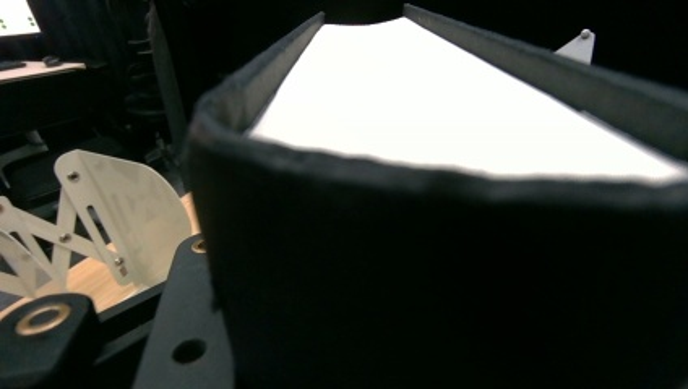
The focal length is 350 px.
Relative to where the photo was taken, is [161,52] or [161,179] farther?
[161,52]

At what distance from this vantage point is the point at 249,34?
1.20 metres

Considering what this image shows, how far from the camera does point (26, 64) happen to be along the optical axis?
1.48m

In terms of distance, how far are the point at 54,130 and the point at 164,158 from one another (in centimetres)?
52.3

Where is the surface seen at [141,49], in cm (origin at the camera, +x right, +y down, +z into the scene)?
(-95.5, -68.9, 165.3)

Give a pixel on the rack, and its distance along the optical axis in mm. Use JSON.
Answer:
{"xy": [104, 219], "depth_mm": 352}

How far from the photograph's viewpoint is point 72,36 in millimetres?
1625

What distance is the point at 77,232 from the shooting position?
352 mm

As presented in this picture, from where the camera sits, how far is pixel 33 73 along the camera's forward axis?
3.664ft

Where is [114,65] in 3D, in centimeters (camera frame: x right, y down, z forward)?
(-111.2, -62.7, 169.2)

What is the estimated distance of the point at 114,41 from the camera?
5.483ft

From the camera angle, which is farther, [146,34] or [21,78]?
[146,34]

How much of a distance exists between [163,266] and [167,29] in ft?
3.86

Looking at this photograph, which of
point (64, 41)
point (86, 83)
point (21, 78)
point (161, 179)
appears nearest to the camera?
point (161, 179)

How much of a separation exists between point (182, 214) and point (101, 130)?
72.26 inches

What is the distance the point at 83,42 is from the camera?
1.65 meters

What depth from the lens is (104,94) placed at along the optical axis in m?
1.33

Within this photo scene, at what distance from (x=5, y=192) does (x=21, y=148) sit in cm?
45.1

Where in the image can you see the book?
(453,243)
